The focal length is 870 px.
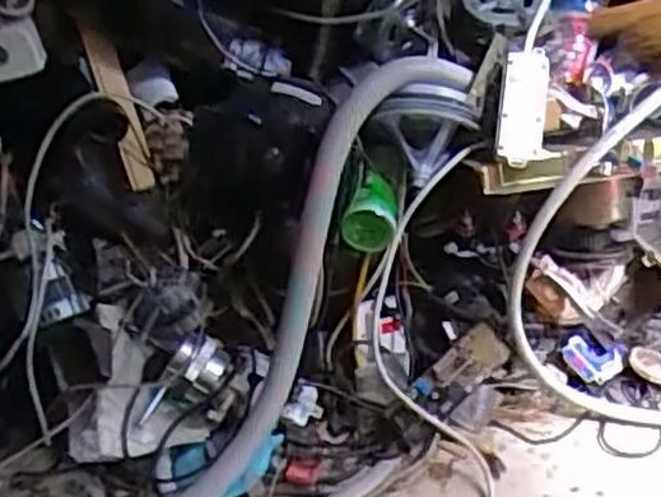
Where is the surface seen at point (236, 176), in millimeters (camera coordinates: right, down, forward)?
(-121, -93, 1119)

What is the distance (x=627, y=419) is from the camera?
1113 mm

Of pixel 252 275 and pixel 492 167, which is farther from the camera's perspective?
pixel 252 275

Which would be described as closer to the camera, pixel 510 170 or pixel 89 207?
pixel 510 170

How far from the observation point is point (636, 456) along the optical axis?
108.8cm

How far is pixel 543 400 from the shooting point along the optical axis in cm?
113.7

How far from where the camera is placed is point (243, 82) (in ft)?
3.603

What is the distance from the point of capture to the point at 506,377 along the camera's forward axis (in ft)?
3.750

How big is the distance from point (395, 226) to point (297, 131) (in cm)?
17.1

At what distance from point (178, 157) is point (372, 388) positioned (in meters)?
0.389

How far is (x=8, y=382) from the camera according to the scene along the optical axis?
1074 millimetres

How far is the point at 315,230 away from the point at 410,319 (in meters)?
0.182

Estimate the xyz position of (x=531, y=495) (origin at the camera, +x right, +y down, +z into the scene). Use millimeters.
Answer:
(244, 299, 1054)

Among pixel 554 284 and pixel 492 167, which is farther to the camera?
pixel 554 284

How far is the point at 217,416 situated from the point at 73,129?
39.6cm

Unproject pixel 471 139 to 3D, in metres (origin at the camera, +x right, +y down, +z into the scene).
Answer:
(0.172, -0.132, 1.043)

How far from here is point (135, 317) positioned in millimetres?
1112

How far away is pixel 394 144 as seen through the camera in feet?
3.522

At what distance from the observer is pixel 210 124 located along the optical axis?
1.085 metres

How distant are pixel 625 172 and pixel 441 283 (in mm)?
297

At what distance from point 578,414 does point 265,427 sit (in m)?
0.405
